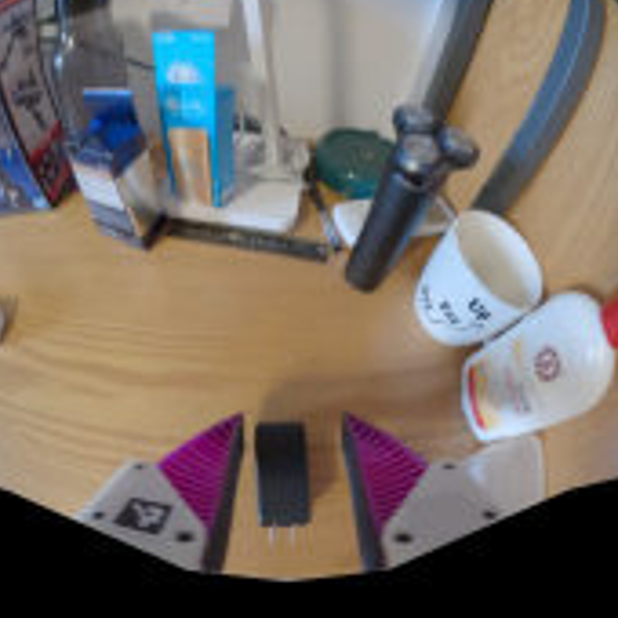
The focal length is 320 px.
Q: How far back from the lens is pixel x=187, y=358, in meters? A rough figure will do. Leave out the unit.
A: 0.23
Q: Along the viewing direction, how far away is pixel x=27, y=285, in meters? A rough figure will do. Leave out the unit.
A: 0.22
Q: How far is pixel x=459, y=376 to pixel x=187, y=358, in meters? A rough figure will do. Leave out the unit.
A: 0.23
Q: Estimate the distance from the camera to pixel x=478, y=198. In meters, please. A rough figure will do. Leave out the unit.
A: 0.26
Q: What's the z-distance of pixel x=456, y=328 from the camera, in meters? A rough figure will do. Leave out the unit.
A: 0.24
Q: From where the camera sits, does pixel x=212, y=205 lie nearer than pixel x=107, y=129? Reply YES or NO.
A: NO
Q: How much is the distance from pixel x=212, y=205 to pixel x=456, y=328, in meters? A rough figure will do. Leave out the unit.
A: 0.24
Q: Under 0.4 m from the camera, pixel x=459, y=376? Reply YES or NO.
A: YES
